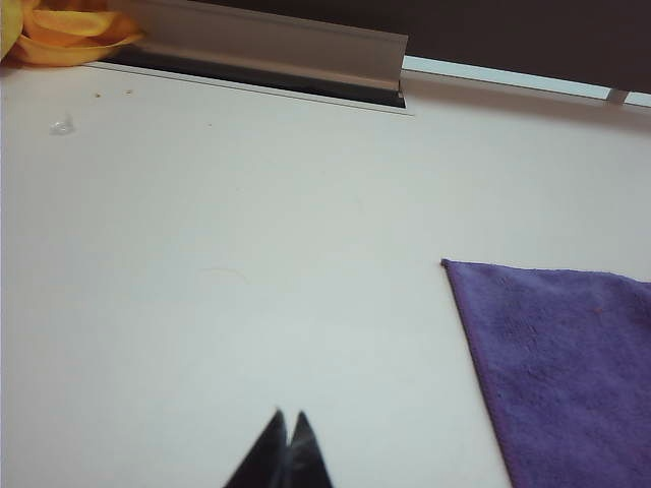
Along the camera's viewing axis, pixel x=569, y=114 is 59 cm out.
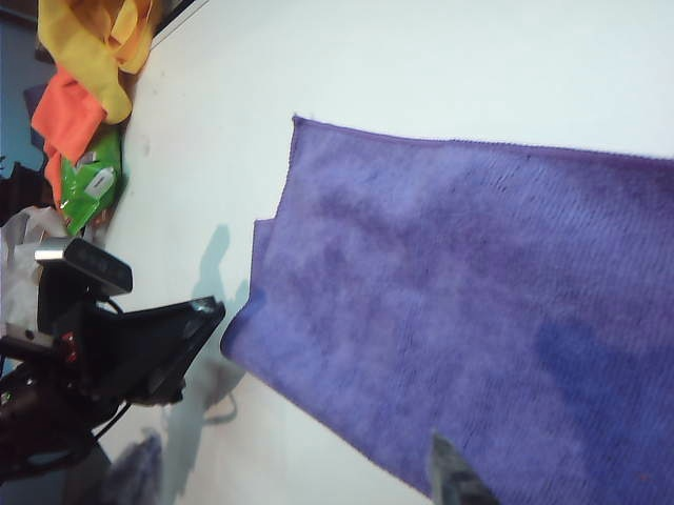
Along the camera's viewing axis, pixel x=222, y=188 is 43 cm out.
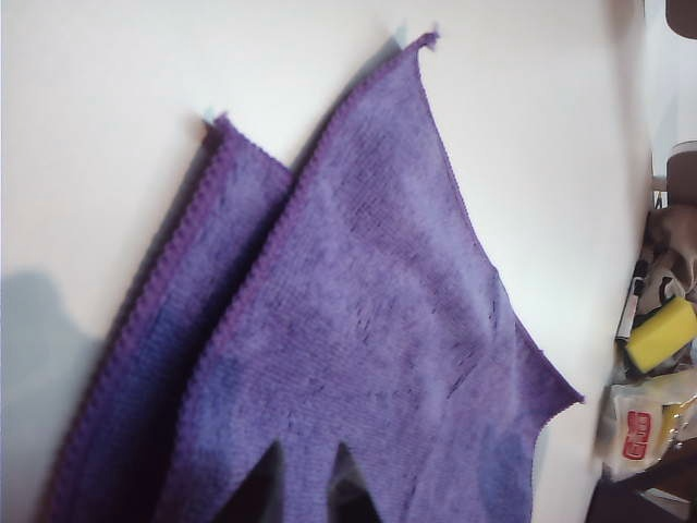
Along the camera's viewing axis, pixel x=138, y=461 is 11 cm out.
